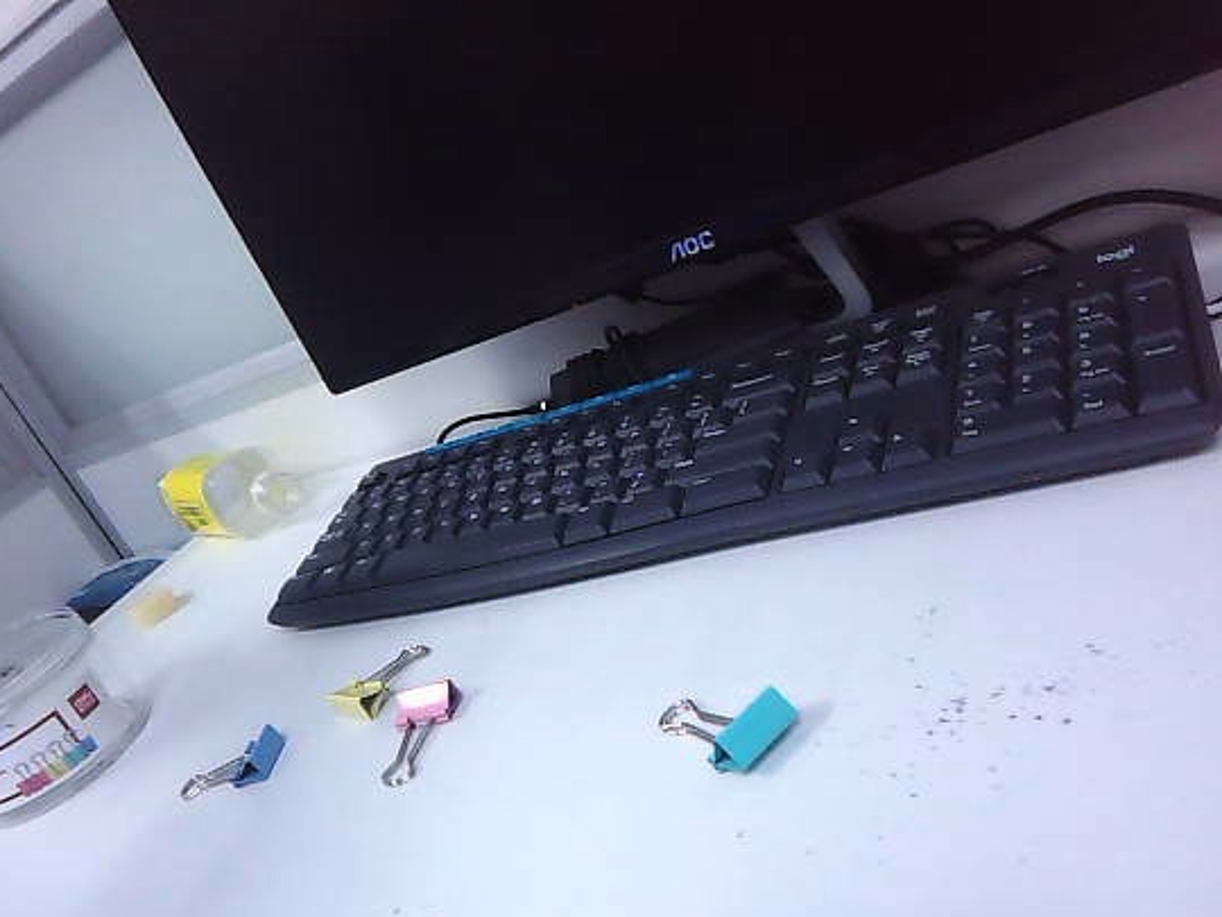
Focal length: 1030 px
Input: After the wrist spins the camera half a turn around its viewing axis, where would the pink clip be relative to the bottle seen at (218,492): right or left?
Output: Left
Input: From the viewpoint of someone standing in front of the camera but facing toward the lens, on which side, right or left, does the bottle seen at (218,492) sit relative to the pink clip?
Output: Right
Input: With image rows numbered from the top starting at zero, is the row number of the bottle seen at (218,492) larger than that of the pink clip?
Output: No
